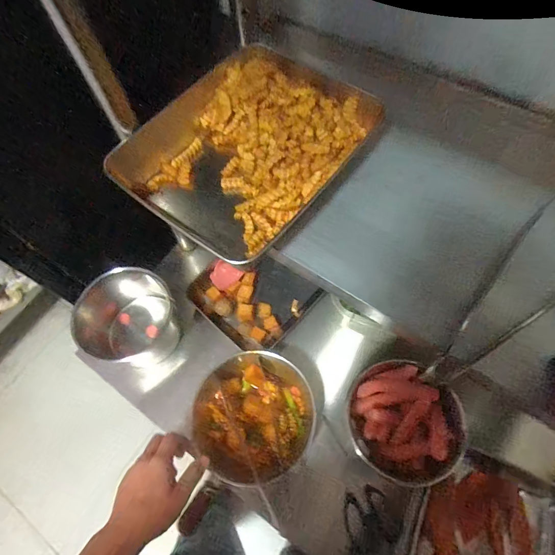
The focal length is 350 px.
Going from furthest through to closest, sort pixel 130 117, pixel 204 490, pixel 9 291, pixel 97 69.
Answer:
pixel 9 291, pixel 204 490, pixel 130 117, pixel 97 69

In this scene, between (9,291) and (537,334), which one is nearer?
(537,334)

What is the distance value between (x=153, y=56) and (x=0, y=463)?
1.609 meters

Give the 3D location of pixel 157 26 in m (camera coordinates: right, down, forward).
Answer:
(-0.141, -0.294, 0.408)

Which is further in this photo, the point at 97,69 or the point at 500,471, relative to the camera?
the point at 500,471

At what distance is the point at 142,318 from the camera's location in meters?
0.651

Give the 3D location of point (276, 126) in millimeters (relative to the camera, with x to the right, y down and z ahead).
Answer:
(-1, -199, 458)

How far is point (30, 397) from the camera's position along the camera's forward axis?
142.2cm

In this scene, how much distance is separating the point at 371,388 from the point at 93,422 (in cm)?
149.4

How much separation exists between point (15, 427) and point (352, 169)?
1.630 metres

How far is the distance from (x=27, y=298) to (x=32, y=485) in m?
0.752

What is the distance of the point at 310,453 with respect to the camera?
0.534 metres

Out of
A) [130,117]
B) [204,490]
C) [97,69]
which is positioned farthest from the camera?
[204,490]

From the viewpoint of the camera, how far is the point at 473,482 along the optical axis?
20.41 inches

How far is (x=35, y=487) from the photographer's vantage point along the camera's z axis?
4.561ft

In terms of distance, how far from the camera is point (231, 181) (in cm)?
46.2

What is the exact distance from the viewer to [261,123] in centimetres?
46.1

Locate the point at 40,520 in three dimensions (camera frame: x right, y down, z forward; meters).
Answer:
(-0.935, 0.955, 1.372)

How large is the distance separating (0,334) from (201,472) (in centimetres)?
127.7

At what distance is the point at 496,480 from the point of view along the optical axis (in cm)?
50.7

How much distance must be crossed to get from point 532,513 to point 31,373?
1656mm

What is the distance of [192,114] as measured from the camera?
0.501m

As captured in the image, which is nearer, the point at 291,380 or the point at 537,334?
the point at 537,334
